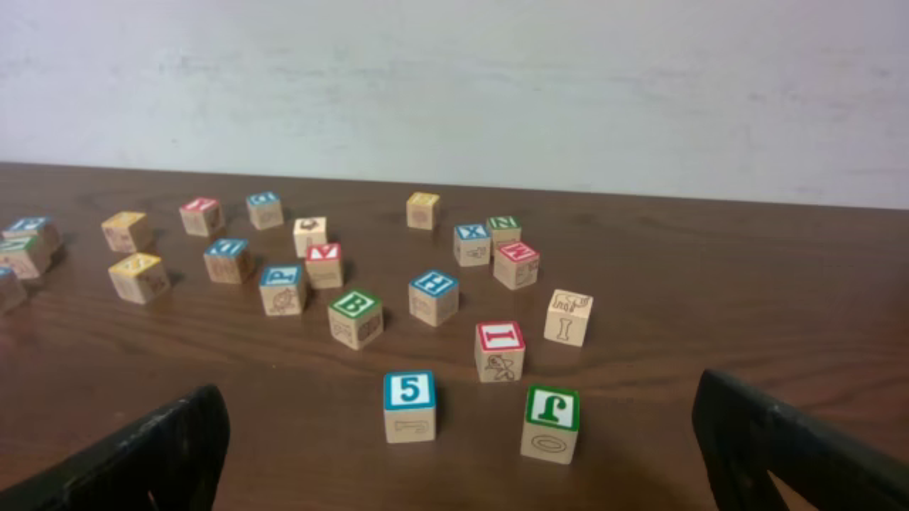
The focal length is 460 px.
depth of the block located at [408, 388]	0.276 meters.
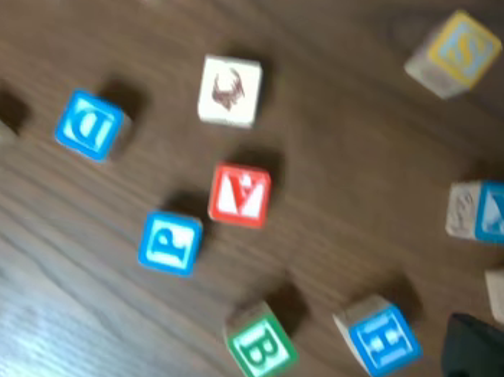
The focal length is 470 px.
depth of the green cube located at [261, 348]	0.253 meters.
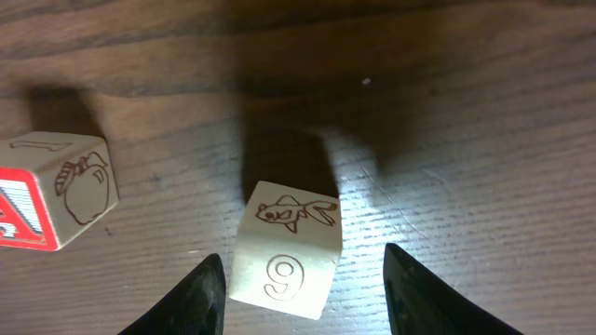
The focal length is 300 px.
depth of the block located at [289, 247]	0.092 meters.
